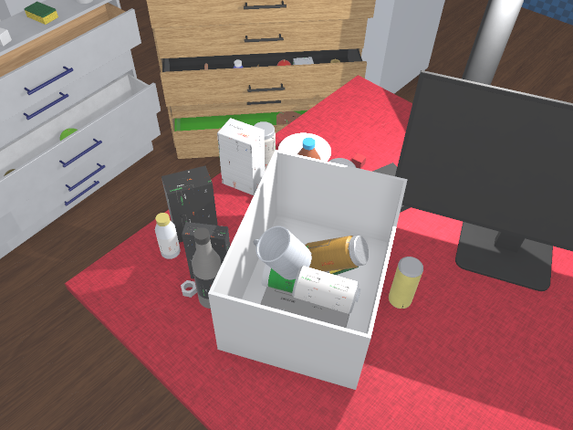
In camera coordinates, the bottle at (167, 236) has a depth of 124 centimetres.
The distance between the lens and the surface at (286, 362) is 110 centimetres.
The depth of the can at (405, 282) is 114 centimetres.
The bottle at (167, 236) lies at a distance from the can at (405, 282) of about 54 centimetres.
Weighing the surface at (284, 217) against the surface at (546, 332) for camera distance, the nearer is the surface at (546, 332).
In the depth comparison of the surface at (246, 63) and the box at (242, 155), the closer one is the box at (242, 155).
